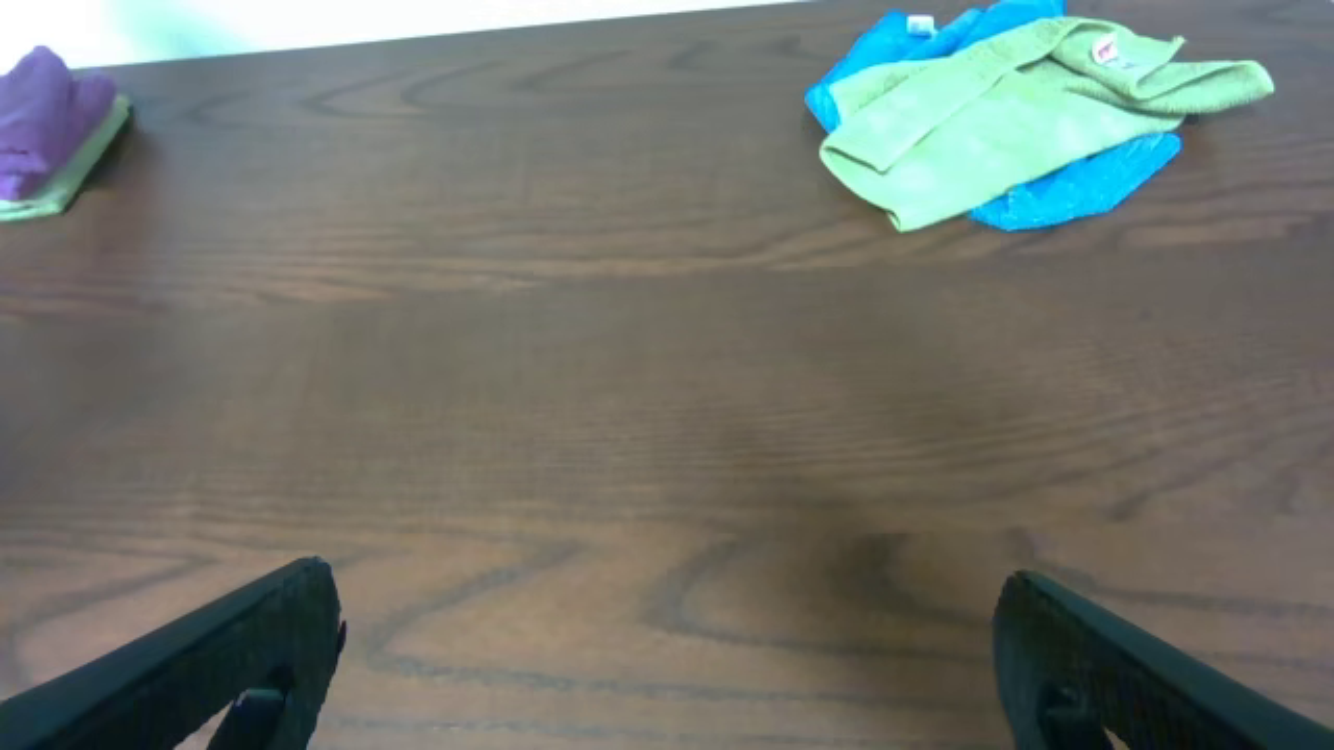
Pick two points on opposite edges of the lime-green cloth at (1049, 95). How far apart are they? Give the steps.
Real size ≈ 25.6 cm
Opposite edges: (830, 169), (1172, 55)
Size in the image = √((1172 - 830)² + (169 - 55)²) = 360 px
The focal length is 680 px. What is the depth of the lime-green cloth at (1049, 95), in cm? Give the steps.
Distance from the camera = focal length · real size / size in the image = 680 · 25.6 / 360 = 48.4 cm
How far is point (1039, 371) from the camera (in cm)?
37.0
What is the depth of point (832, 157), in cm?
46.4
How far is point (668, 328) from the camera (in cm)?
41.2
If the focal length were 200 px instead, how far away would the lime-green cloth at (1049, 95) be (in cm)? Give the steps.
Distance from the camera = focal length · real size / size in the image = 200 · 25.6 / 360 = 14.2 cm
